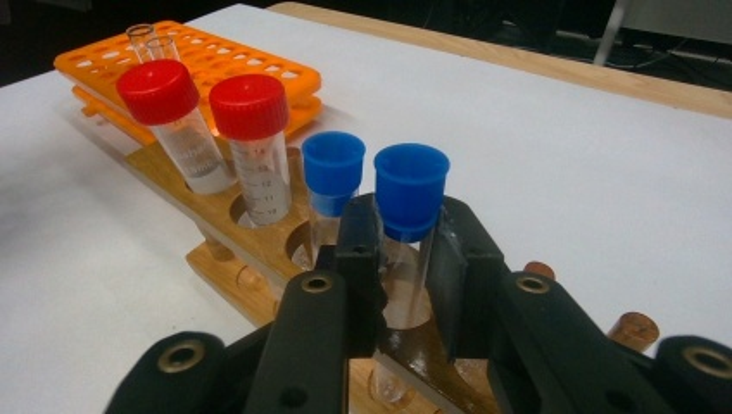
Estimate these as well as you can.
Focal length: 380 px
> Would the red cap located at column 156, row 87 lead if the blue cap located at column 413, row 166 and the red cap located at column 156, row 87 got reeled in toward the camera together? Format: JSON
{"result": "no"}
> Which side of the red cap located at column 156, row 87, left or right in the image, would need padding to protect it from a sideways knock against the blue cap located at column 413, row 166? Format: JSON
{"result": "right"}
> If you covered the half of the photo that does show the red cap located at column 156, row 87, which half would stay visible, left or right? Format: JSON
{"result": "right"}
